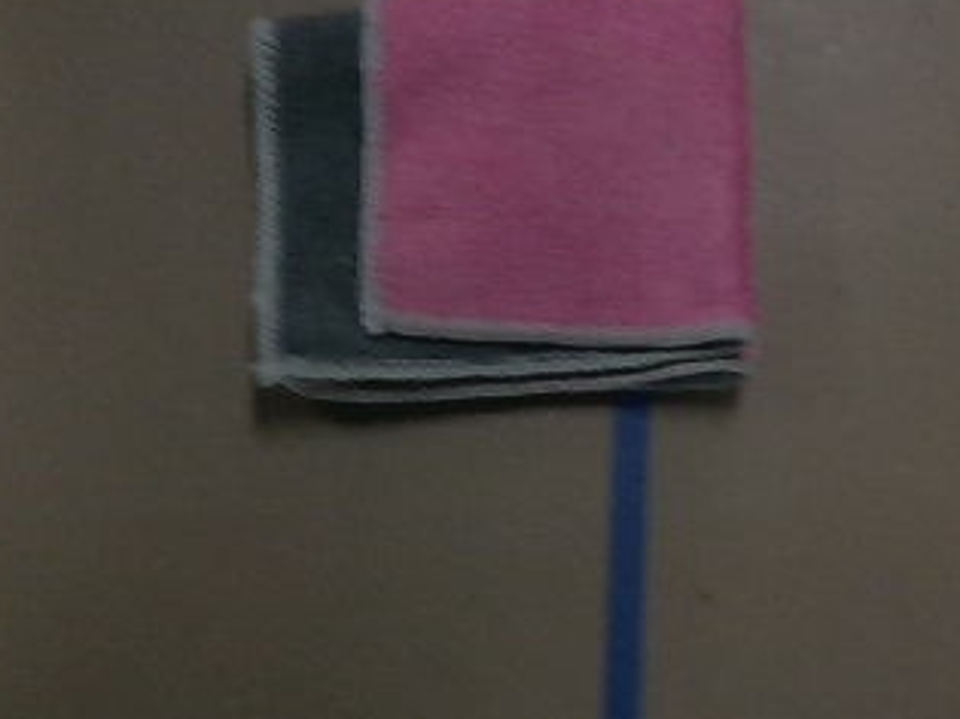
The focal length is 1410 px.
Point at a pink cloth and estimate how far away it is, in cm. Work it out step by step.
Location: (559, 162)
Edge pixels: (369, 169), (747, 161)
Apparent size = √((747 − 369)² + (169 − 161)²) = 378 px
Real size ≈ 10.4 cm
Depth = focal length × real size ÷ apparent size = 1410 × 10.4 ÷ 378 = 38.8 cm
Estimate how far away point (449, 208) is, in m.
0.380
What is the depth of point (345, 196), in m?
0.380
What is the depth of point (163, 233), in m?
0.387
